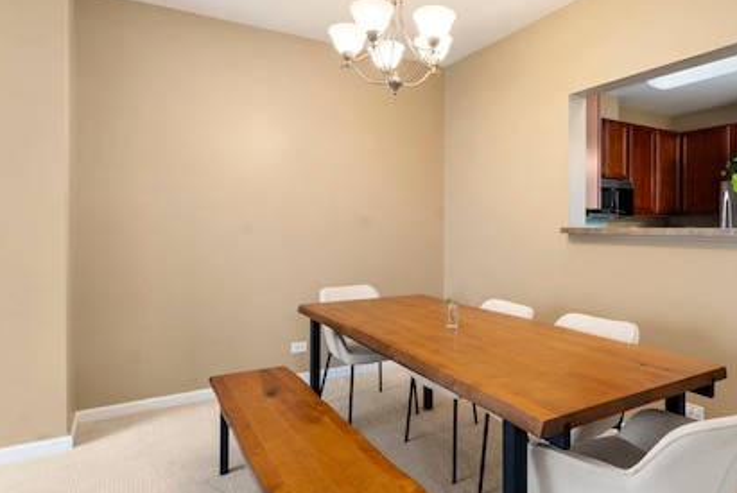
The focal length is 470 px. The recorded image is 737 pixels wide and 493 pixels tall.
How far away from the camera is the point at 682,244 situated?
7.51ft

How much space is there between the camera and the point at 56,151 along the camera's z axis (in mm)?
2749

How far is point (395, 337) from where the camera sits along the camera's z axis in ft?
6.60

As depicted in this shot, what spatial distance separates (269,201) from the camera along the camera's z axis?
3652 millimetres

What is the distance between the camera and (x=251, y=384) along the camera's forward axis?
8.00 ft

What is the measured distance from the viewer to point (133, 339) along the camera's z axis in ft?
10.9

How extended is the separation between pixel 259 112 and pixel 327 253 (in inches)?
46.8

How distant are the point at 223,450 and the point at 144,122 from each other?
215cm

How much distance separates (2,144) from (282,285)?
5.97 feet

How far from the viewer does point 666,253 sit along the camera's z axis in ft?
7.79

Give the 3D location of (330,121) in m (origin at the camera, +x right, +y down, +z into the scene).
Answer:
(-0.27, -1.01, 3.80)

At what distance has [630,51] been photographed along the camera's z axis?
247 centimetres

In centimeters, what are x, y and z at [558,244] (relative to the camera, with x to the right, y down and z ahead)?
(130, -1, 306)

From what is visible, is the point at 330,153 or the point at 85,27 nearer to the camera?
the point at 85,27

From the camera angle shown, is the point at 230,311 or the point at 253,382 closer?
the point at 253,382

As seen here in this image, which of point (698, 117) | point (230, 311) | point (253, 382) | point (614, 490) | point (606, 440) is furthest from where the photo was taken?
point (698, 117)

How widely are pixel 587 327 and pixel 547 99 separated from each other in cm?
170

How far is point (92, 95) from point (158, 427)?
2.10 meters

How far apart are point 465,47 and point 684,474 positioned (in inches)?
135

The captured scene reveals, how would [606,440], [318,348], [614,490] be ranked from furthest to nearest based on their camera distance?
[318,348]
[606,440]
[614,490]

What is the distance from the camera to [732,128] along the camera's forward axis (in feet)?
13.5

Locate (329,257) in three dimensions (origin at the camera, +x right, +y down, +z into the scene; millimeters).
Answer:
(-288, 80, 3861)

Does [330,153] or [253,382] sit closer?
[253,382]
